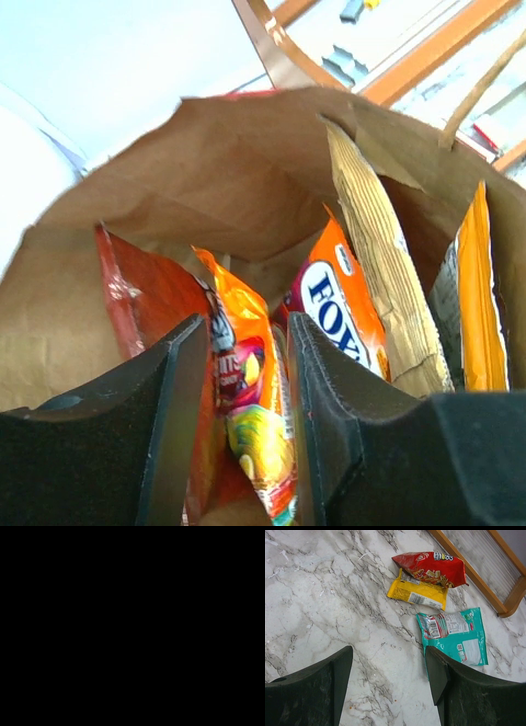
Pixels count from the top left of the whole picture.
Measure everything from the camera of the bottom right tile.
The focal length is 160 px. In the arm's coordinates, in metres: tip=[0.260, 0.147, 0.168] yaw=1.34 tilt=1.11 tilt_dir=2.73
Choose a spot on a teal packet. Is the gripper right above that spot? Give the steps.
Teal packet: pixel (457, 636)
Going straight down, the gripper lands at: (361, 654)
Gap right in the picture ≈ 0.183 m
Gap up in the picture ≈ 0.037 m
Picture right, in the arm's axes = (cos(yaw), sin(yaw)) = (cos(1.34), sin(1.34)) = (0.229, 0.973)
Picture up, in the arm's axes = (-sin(yaw), cos(yaw)) = (-0.973, 0.229)
Move = gap right × picture right + gap up × picture up = 0.183 × (0.229, 0.973) + 0.037 × (-0.973, 0.229) = (0.006, 0.187) m
New position = tip + move = (0.260, 0.147) + (0.006, 0.187) = (0.266, 0.334) m
Distance to move = √(0.006² + 0.187²) = 0.187 m
Lined up (within 0.02 m)? 0.187 ≥ 0.02, so no
